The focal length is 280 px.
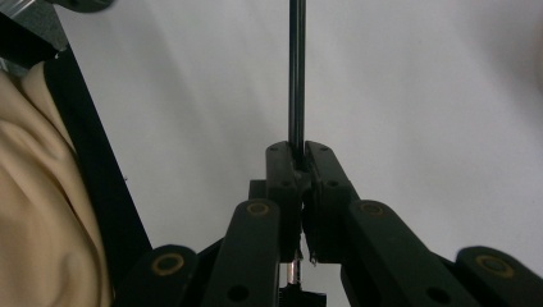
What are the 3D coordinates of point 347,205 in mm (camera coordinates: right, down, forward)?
(22, 14, 78)

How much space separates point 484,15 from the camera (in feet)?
0.55

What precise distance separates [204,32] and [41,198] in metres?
0.23

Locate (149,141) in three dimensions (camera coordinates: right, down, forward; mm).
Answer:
(-98, -10, 224)

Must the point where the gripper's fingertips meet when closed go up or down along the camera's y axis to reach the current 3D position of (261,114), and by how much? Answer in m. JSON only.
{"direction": "up", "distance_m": 0.037}

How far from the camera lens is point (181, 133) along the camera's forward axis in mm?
217

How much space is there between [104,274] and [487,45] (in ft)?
1.22

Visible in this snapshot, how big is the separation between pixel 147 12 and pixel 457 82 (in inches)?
9.07

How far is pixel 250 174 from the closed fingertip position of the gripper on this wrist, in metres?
0.10

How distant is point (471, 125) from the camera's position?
0.17 m

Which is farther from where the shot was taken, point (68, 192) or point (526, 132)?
point (68, 192)

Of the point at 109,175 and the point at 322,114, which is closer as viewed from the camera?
the point at 322,114

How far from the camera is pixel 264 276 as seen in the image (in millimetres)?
52

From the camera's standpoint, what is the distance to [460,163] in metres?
0.17

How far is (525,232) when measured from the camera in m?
0.17

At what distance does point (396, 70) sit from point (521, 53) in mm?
70

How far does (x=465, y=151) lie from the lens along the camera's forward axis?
173 mm

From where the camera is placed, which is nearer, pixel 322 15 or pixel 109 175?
pixel 322 15

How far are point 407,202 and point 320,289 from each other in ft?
0.28

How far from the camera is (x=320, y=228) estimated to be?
0.08 metres

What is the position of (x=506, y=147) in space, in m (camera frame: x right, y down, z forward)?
(0.144, -0.004, 0.168)

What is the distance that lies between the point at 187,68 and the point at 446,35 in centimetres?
18.0

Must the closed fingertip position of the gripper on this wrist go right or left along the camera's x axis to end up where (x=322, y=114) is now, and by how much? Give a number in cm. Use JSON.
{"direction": "right", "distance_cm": 2.7}

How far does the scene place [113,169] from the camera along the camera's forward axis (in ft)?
0.95

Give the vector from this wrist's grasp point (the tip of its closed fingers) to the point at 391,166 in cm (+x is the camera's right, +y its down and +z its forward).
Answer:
(7.1, 0.0, 7.1)
